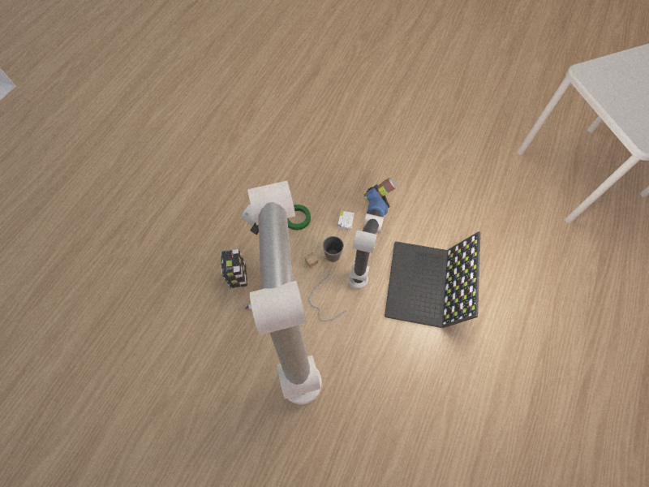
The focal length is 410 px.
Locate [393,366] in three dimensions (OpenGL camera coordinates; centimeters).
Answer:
(24.6, -44.1, -146.9)

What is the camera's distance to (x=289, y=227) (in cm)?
171.6

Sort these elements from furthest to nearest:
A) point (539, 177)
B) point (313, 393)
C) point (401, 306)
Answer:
point (539, 177)
point (401, 306)
point (313, 393)

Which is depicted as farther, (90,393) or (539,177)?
(539,177)

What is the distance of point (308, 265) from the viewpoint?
5.333 ft

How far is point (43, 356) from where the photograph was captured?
1.493 m

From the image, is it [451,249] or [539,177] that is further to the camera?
[539,177]

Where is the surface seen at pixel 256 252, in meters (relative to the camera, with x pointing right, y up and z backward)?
(-0.276, -0.038, -1.670)

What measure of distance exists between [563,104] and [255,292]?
186.4cm

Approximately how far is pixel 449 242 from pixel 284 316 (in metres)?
0.963

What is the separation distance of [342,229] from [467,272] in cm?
52.4

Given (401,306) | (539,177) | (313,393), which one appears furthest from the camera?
(539,177)

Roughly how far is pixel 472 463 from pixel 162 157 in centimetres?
174.3

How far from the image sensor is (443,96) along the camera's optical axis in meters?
2.036

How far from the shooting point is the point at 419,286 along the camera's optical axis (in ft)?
5.209

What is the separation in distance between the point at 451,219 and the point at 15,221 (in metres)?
1.849

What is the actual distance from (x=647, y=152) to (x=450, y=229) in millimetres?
687

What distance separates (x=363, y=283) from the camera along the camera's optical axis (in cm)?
157.1

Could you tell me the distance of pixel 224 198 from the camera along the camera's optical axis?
70.28 inches

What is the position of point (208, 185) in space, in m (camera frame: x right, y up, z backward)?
(-0.513, 0.257, -1.816)

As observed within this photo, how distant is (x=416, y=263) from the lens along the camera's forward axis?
5.347 ft

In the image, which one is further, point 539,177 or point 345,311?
point 539,177

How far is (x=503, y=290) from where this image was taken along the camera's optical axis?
1.592 meters
